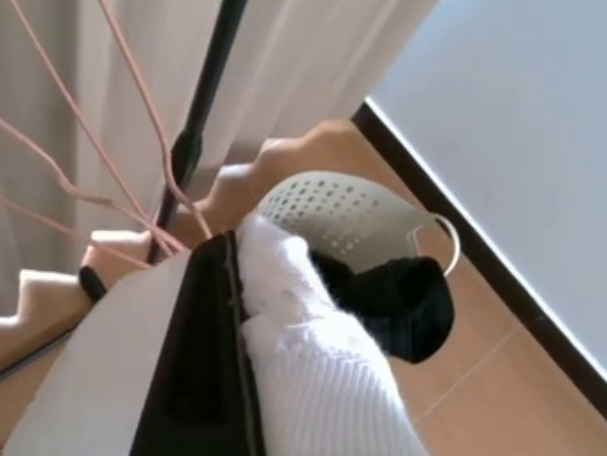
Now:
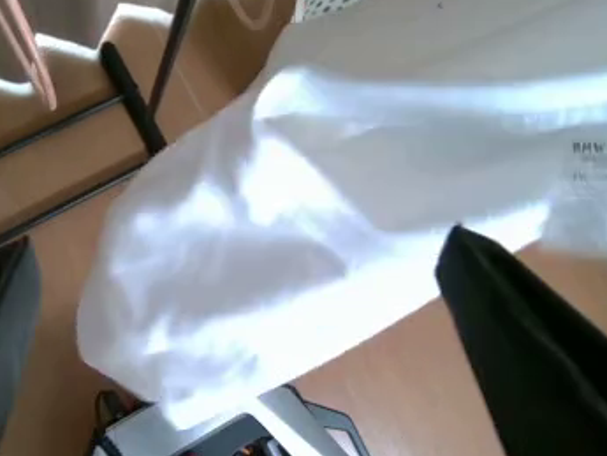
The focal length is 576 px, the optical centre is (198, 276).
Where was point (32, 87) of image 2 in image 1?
[19, 317]
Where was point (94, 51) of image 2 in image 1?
[74, 277]
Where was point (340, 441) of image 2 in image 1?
out of view
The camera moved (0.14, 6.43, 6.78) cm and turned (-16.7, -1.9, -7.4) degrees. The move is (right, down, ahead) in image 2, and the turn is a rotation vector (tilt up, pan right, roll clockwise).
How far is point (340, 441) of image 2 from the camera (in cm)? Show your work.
Match in image 1: out of view, so can't triangulate
Depth by eye ≈ 111.1 cm
